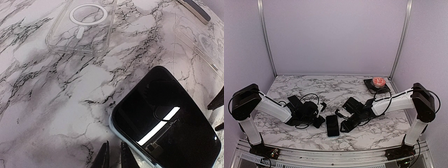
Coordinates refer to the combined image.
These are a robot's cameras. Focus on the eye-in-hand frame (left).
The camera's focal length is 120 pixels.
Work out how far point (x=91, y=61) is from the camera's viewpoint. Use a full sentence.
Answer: Looking through the camera, point (x=91, y=61) is about 123 mm away.
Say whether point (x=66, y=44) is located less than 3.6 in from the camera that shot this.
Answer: no
